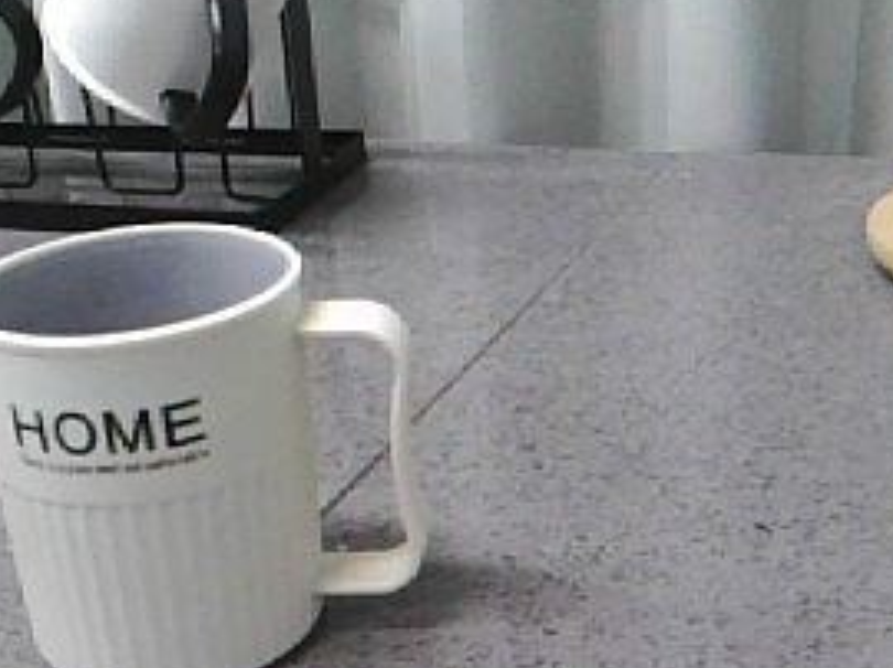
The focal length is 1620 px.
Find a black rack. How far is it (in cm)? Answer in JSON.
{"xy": [47, 173], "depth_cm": 79.6}
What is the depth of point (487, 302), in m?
0.620
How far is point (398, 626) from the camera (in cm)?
41.9
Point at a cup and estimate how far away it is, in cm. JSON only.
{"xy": [133, 355], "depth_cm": 35.4}
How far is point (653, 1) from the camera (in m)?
0.768
